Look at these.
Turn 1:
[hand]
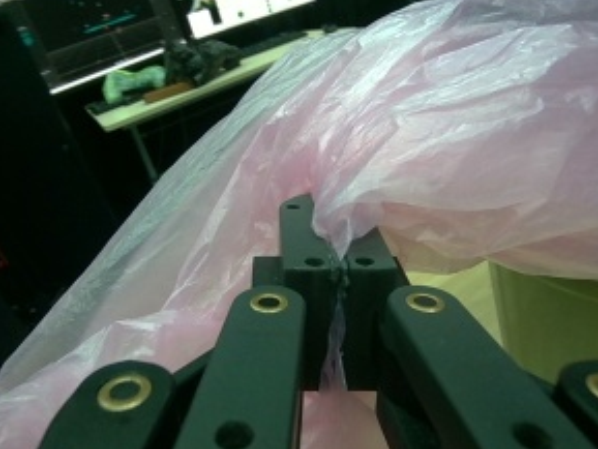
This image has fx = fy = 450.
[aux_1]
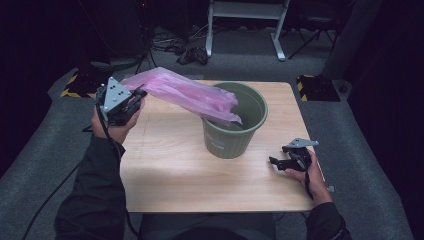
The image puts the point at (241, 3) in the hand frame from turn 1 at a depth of 185 cm.
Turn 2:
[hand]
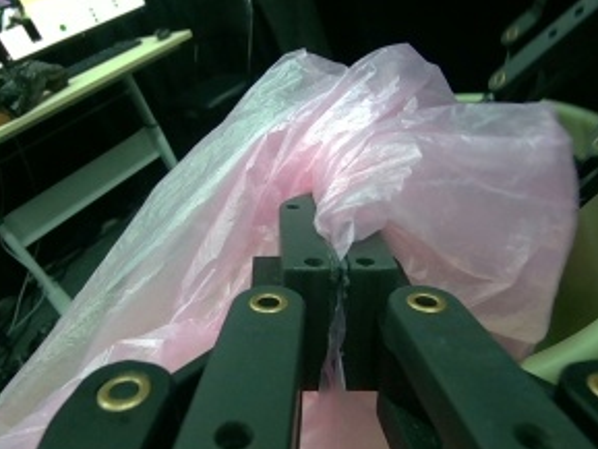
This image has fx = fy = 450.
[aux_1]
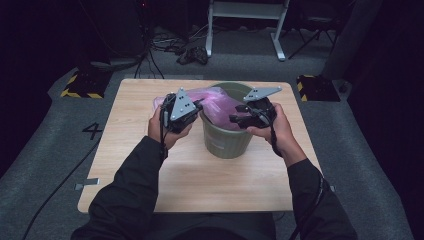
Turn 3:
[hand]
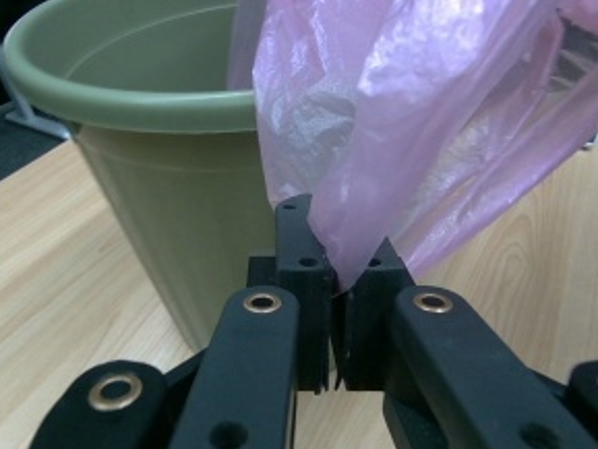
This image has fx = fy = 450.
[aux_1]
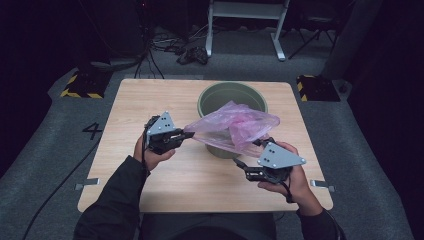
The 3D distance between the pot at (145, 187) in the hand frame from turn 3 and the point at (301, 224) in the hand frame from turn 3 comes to 9 cm.
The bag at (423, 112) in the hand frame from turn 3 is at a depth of 8 cm.
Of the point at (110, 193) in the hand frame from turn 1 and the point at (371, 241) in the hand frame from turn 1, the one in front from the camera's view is the point at (371, 241) in the hand frame from turn 1.
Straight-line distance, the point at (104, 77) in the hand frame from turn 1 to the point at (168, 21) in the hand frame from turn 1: 36 cm.
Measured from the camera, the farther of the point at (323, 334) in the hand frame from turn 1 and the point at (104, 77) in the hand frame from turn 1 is the point at (104, 77) in the hand frame from turn 1.
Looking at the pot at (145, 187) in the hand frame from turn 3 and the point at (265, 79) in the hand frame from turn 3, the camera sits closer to the point at (265, 79) in the hand frame from turn 3.
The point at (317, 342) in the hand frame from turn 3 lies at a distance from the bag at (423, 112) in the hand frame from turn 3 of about 5 cm.
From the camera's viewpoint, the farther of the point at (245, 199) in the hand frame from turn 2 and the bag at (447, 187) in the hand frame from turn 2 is the point at (245, 199) in the hand frame from turn 2.
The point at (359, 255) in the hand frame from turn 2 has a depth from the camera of 9 cm.
